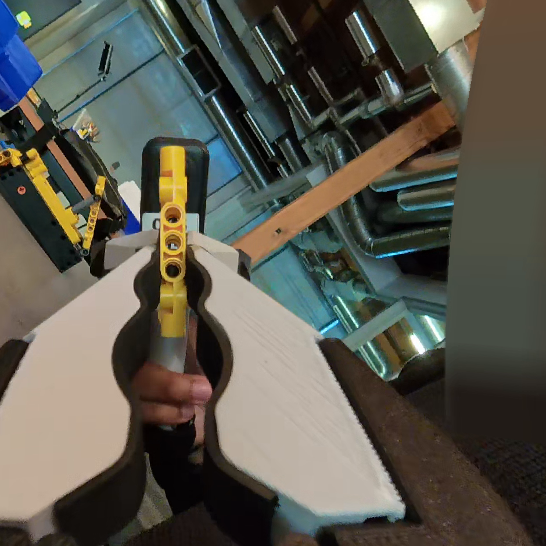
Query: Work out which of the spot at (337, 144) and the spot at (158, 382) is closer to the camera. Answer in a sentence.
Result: The nearer one is the spot at (158, 382).
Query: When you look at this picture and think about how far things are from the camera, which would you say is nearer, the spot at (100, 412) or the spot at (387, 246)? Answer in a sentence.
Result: It's the spot at (100, 412).
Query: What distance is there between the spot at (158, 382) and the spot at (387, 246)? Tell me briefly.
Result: 13.5 ft
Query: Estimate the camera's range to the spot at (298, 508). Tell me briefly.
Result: Somewhere near 0.2 ft.
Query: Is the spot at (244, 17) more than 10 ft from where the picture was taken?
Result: Yes.
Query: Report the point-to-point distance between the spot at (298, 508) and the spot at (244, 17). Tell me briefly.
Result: approx 17.1 ft
